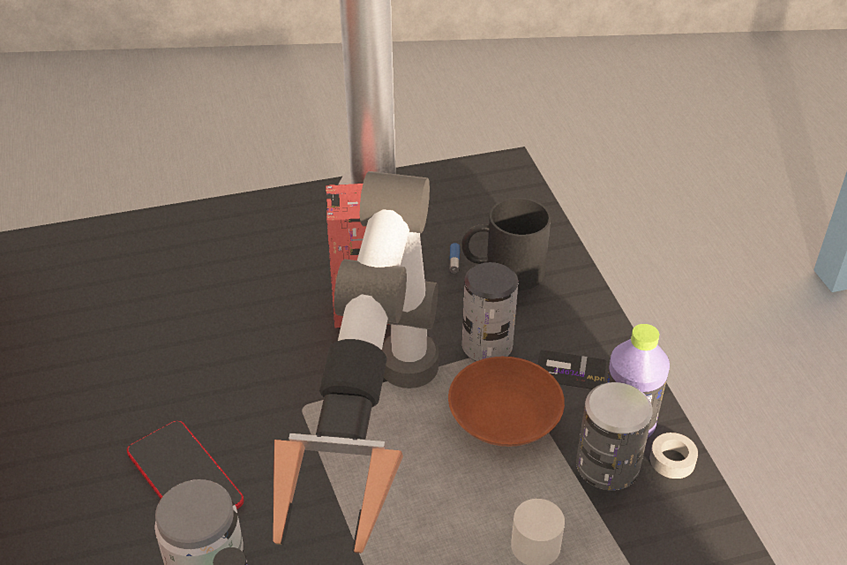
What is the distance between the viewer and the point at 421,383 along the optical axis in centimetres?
134.2

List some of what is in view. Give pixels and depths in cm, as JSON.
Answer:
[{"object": "bowl", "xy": [505, 401], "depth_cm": 132.8}, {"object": "battery", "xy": [454, 258], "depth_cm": 151.1}]

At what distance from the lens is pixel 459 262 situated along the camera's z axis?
4.957 ft

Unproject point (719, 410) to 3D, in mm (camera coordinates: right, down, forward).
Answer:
(660, 284, 2395)

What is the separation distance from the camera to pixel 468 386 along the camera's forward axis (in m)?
1.331

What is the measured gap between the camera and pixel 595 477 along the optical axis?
4.014 ft

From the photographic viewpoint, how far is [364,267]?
106.0 cm

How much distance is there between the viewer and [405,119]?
3.236 meters

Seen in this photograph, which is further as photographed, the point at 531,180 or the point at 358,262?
the point at 531,180

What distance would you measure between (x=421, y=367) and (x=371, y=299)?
0.299 meters

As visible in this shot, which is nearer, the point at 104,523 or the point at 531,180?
the point at 104,523

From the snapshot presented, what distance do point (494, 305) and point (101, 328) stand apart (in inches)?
20.82

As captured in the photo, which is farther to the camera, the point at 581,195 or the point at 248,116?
the point at 248,116

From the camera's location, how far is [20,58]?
3.483 meters

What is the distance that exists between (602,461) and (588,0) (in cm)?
259.8

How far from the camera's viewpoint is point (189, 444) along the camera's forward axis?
127.1 centimetres

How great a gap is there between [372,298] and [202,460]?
351 millimetres

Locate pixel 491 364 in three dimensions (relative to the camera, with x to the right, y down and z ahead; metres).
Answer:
(0.086, 0.102, 1.344)
